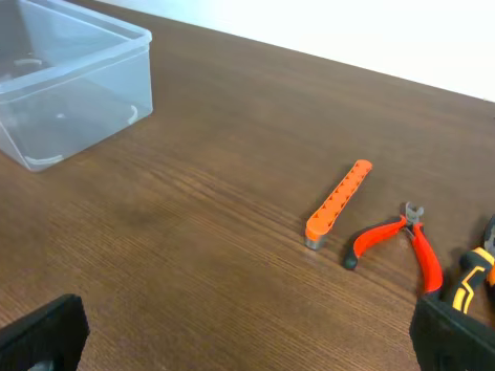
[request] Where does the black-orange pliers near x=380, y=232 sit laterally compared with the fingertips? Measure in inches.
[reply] right: 5 inches
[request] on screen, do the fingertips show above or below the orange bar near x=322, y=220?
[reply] below
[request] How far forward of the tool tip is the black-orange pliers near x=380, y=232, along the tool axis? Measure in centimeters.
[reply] 18 centimeters
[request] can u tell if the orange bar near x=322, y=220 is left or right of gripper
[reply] right
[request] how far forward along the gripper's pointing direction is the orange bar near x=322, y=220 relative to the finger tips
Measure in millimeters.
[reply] 177 millimeters
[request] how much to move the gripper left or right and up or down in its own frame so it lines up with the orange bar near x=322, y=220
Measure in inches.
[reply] right: 2 inches / down: 3 inches
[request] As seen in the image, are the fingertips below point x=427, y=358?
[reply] no
